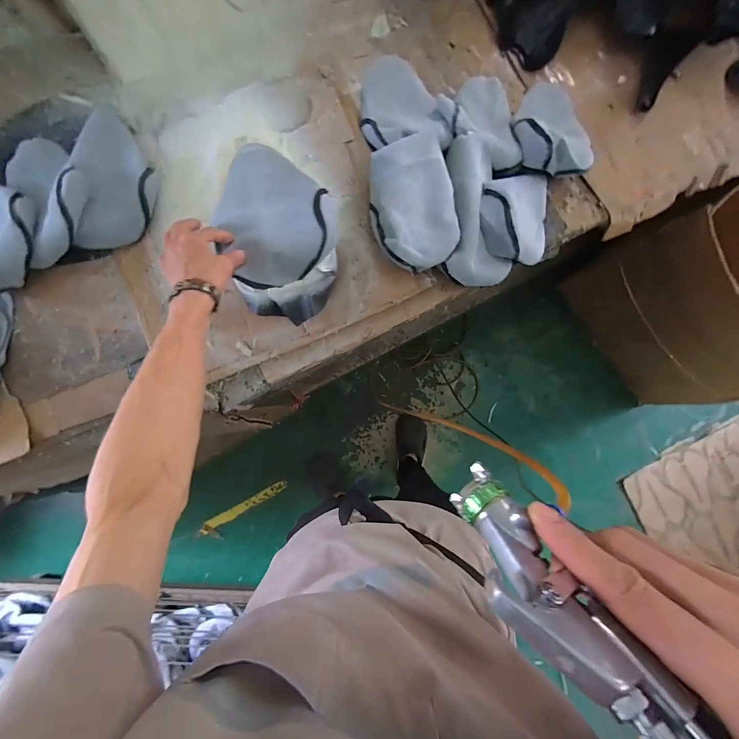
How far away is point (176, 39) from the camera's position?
0.696 m

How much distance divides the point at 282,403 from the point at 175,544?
2.365 ft

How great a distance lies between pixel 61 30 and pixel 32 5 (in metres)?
0.047

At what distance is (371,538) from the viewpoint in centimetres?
44.6

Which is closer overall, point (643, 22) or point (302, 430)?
point (643, 22)

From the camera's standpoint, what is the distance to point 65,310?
2.268 feet

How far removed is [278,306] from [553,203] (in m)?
0.686

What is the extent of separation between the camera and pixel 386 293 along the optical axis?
2.300 feet

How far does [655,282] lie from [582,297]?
10.66 inches

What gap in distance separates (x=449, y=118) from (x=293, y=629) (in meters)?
0.880

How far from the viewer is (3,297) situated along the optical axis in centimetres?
67.3

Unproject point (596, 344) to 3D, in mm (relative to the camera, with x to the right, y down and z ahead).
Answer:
(932, -102, 1406)

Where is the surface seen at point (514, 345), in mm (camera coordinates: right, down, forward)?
(653, -110, 1551)

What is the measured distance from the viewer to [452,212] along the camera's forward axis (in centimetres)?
68.1

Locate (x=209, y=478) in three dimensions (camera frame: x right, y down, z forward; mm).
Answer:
(-630, 427, 1348)

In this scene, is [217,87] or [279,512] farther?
[279,512]

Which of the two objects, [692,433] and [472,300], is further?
[692,433]

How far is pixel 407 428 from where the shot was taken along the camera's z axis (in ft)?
4.647

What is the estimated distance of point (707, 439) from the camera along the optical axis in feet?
4.722

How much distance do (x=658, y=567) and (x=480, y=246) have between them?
2.103 feet

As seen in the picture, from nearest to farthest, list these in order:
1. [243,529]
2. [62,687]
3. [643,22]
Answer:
[62,687], [643,22], [243,529]

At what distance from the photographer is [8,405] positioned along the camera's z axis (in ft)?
2.185

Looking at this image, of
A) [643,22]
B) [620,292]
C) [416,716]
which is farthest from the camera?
[620,292]
